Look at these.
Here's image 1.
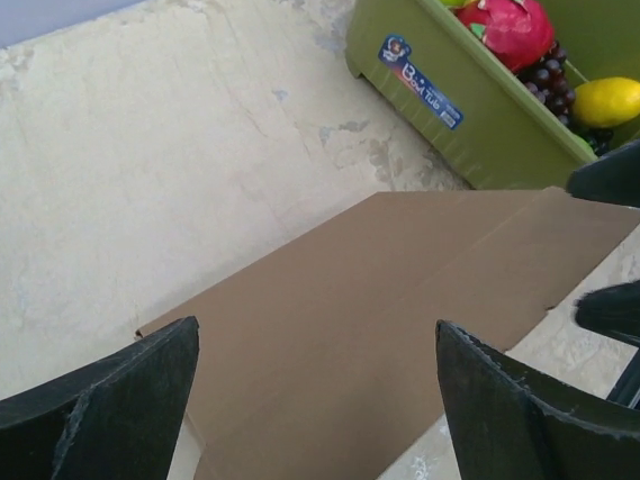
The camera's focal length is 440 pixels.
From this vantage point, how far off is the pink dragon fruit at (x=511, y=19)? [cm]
49.6 cm
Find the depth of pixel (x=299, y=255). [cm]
38.4 cm
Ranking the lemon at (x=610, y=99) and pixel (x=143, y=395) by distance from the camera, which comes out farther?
The lemon at (x=610, y=99)
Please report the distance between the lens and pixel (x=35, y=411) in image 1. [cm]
7.3 cm
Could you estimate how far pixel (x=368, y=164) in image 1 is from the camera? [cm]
52.0 cm
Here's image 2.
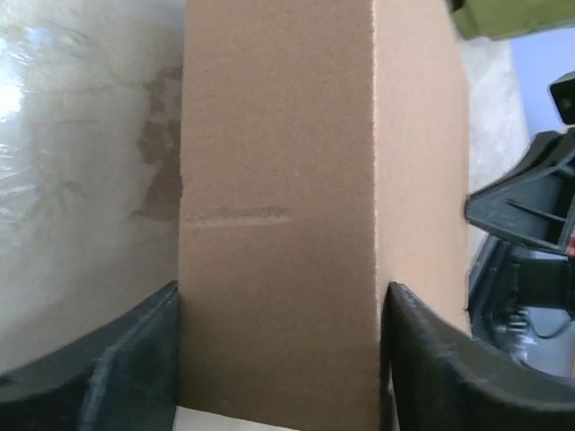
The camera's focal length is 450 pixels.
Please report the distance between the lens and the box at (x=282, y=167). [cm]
11.5 cm
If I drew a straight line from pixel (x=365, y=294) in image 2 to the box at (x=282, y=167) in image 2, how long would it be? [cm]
3.8 cm
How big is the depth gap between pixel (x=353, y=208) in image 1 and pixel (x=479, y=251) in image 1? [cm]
18.8 cm
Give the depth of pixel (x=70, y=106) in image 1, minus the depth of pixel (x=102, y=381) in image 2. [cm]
37.8 cm
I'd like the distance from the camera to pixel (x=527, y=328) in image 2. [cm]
56.1 cm
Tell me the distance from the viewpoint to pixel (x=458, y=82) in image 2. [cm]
29.3 cm
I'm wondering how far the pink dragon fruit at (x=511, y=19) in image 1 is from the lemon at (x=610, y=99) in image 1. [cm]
15.5 cm
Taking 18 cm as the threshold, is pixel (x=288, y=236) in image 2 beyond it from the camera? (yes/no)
No
